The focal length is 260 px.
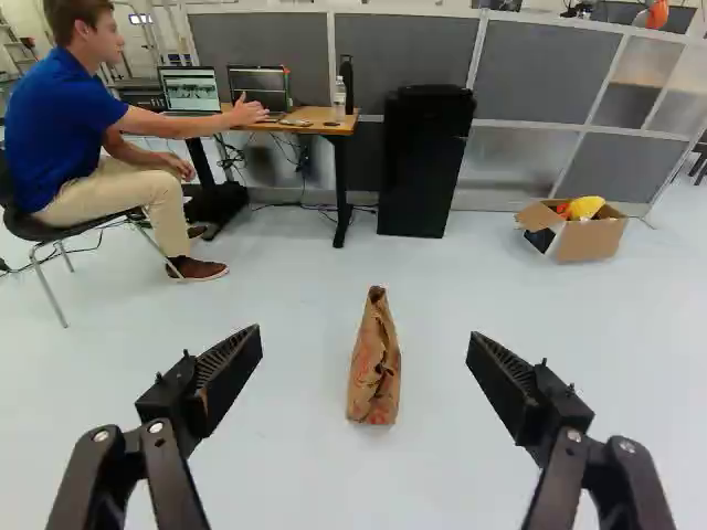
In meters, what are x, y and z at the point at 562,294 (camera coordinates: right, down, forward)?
(1.072, 0.102, 1.411)

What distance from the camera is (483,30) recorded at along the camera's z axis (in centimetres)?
139.6

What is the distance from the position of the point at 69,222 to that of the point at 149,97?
372.5 centimetres

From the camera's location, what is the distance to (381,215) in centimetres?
173.6

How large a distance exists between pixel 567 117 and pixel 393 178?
121.1 centimetres

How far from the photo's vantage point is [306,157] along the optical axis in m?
1.90

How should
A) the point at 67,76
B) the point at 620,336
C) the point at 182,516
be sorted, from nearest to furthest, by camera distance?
the point at 182,516
the point at 67,76
the point at 620,336

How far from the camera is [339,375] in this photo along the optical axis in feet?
3.39

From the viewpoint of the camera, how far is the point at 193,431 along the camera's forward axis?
4.49 inches

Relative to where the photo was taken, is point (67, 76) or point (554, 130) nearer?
point (67, 76)

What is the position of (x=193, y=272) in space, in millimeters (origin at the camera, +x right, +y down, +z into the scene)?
(-887, -16, 1383)

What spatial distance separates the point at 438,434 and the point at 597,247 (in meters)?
1.51

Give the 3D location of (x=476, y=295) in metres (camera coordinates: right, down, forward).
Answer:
(0.597, 0.106, 1.390)

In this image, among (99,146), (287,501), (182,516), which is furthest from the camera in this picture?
(99,146)

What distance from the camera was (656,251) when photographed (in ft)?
5.70

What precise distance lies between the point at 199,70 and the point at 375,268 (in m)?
1.32

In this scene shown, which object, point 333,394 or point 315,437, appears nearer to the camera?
point 315,437

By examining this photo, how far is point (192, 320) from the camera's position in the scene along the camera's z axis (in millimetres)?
1222

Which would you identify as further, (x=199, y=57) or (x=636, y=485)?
(x=199, y=57)

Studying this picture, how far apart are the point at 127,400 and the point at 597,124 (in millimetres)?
2871

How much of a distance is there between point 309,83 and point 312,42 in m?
0.19

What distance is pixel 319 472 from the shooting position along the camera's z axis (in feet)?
2.61

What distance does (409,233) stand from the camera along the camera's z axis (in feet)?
5.83
